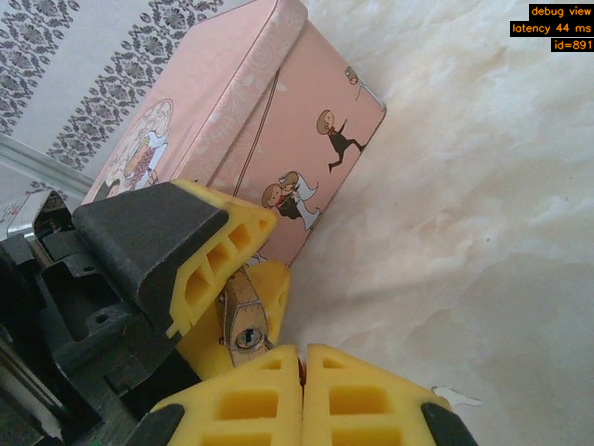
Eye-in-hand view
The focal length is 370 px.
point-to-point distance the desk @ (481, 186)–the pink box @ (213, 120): 11.9 cm
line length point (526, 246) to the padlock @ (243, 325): 10.5 cm
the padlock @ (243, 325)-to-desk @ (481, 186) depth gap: 2.1 cm
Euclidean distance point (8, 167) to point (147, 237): 81.1 cm
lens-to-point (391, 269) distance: 16.5 cm
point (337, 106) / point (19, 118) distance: 73.0 cm
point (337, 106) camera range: 18.8 cm
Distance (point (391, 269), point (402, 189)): 4.2 cm
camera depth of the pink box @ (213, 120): 16.3 cm
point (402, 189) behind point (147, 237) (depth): 7.1 cm
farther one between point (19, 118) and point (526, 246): point (19, 118)
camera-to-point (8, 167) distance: 71.5 cm
